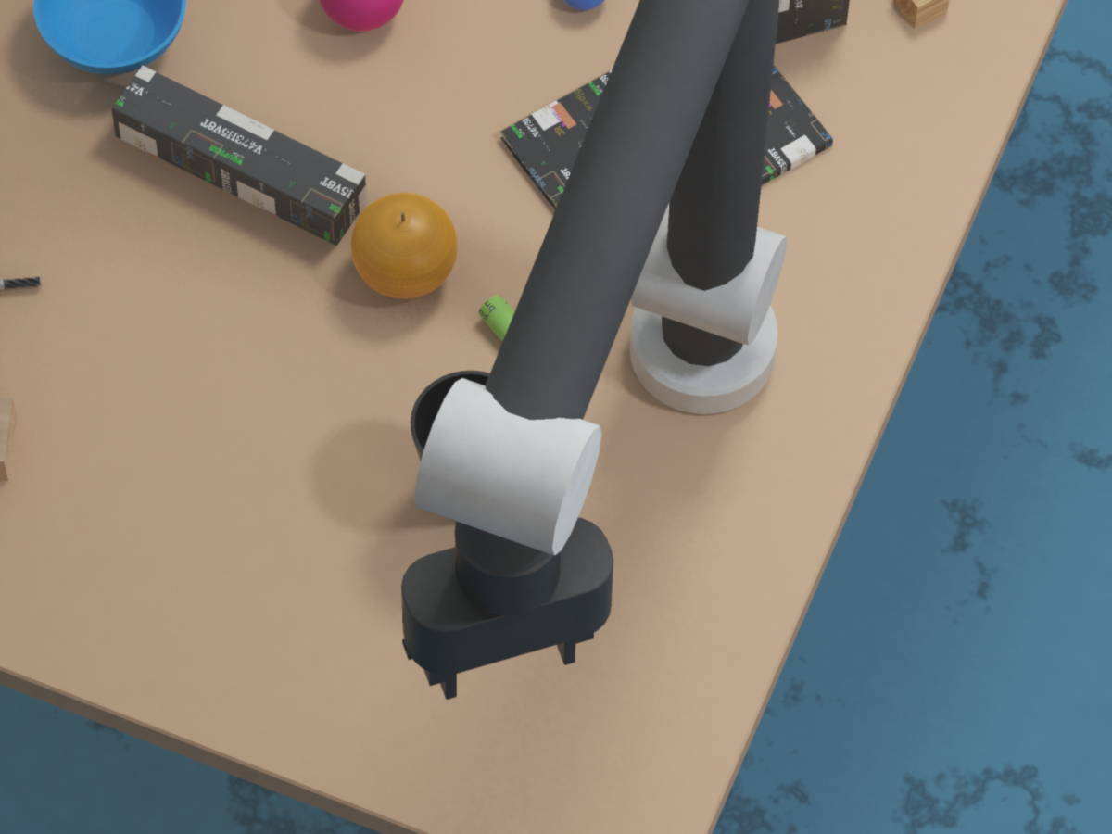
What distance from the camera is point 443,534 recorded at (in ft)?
9.85

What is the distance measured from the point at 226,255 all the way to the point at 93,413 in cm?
15.9

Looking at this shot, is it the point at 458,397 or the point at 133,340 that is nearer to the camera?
the point at 458,397

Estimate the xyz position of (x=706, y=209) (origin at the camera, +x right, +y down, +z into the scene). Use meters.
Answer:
(0.100, -0.138, 2.841)

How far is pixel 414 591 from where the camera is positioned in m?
2.60

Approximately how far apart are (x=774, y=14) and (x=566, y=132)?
50.4cm

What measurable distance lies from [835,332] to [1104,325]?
2.756ft

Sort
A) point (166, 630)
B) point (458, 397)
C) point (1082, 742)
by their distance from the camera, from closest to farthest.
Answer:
point (458, 397) → point (166, 630) → point (1082, 742)

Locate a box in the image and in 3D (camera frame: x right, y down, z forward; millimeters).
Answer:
[239, 155], at (-230, -190, 3101)

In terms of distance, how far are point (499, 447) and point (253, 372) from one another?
0.63 meters

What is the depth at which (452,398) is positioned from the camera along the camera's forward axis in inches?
97.63

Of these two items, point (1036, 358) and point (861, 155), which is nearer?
point (861, 155)

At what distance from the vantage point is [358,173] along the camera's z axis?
3.09 meters

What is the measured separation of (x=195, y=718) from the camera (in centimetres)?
293.5

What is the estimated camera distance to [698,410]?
3.04 m

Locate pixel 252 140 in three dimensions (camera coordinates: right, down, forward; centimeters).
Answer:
(-22.1, -20.1, 310.7)

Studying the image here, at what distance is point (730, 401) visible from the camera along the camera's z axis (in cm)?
303.6

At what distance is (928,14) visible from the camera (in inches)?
125.85
